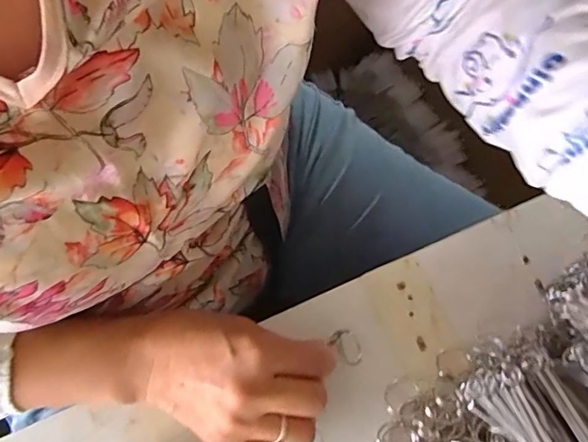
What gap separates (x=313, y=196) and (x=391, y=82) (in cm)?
61.2

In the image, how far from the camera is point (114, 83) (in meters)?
0.181

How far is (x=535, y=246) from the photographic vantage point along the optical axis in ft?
1.161

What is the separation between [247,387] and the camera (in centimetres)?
25.5

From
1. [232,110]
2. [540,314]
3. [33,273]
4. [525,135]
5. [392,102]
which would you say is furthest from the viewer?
[392,102]

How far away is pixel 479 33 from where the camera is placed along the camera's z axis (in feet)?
0.889

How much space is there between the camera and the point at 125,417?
312mm

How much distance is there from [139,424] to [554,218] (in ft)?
1.076

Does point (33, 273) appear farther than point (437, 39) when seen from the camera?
No

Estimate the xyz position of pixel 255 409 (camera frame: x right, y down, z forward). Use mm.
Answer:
(-21, 102, 257)

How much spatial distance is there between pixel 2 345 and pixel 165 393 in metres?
0.094

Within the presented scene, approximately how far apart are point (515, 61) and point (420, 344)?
18.7cm

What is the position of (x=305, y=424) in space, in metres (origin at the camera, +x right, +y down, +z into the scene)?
(0.006, 0.116, 0.271)

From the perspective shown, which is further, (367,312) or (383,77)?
(383,77)

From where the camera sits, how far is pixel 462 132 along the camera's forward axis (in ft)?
3.037

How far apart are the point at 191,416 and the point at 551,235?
27.8cm

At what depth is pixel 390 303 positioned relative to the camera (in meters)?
0.342

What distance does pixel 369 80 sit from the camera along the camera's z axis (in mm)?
989

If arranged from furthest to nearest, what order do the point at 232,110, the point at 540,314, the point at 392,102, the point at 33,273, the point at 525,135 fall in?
the point at 392,102 > the point at 540,314 > the point at 525,135 > the point at 232,110 > the point at 33,273

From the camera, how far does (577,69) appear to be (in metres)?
0.237

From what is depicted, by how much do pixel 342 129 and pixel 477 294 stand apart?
8.56 inches

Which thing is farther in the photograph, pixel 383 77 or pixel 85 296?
pixel 383 77

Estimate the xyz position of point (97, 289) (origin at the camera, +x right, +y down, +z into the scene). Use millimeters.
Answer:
(-97, 34, 231)
